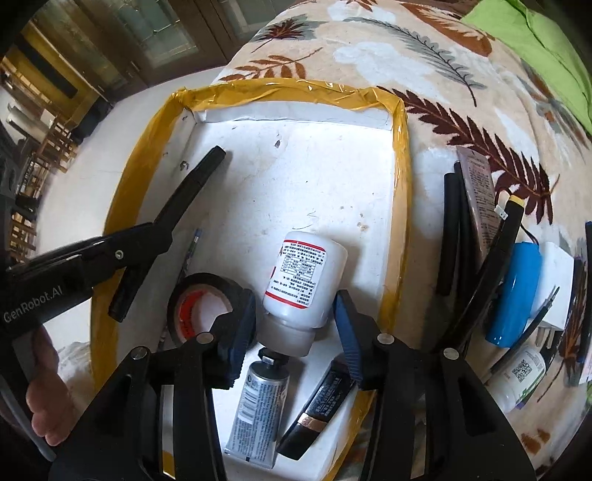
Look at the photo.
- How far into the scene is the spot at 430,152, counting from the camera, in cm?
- 14.1 centimeters
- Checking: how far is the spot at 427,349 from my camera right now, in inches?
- 4.5 inches
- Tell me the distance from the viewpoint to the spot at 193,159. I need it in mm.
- 176 millimeters
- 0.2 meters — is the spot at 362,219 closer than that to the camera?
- yes
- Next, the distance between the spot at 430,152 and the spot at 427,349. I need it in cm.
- 13.8 centimeters
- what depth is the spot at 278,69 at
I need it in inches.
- 7.6 inches
